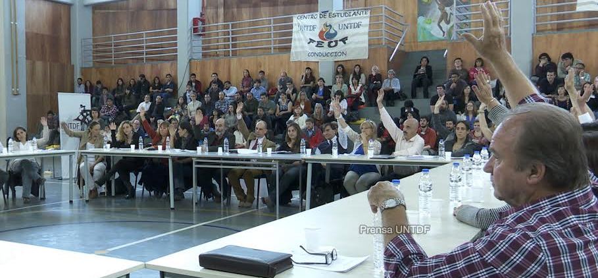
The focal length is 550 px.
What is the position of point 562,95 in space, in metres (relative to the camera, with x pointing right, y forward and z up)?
(3.82, 7.99, 0.63)

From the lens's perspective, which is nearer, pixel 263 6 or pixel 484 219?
pixel 484 219

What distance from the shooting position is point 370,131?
256 inches

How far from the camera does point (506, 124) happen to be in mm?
1212

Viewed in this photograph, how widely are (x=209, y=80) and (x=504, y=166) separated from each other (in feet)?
41.4

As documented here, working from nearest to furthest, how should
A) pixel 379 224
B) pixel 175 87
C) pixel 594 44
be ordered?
pixel 379 224
pixel 594 44
pixel 175 87

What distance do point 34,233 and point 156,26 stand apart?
10425 mm

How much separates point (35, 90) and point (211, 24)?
492cm

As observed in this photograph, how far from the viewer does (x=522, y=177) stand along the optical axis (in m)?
1.16

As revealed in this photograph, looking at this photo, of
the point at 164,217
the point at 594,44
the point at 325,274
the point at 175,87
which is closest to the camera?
the point at 325,274

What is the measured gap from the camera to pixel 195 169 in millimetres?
6691

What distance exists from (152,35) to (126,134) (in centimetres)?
728

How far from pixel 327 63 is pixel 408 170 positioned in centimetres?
586

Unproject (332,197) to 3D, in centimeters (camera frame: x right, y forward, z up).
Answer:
(39, 632, -67)

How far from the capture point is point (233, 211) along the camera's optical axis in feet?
21.8

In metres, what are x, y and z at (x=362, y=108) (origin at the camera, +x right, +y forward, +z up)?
(1.21, 10.40, 0.58)

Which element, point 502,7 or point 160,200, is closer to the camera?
point 160,200

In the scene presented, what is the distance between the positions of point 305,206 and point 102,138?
12.0 feet

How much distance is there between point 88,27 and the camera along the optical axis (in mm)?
15508

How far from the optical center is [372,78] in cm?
1055

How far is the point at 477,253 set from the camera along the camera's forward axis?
1155 millimetres

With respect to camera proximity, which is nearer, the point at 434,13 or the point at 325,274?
the point at 325,274

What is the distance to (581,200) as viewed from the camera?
1.13m
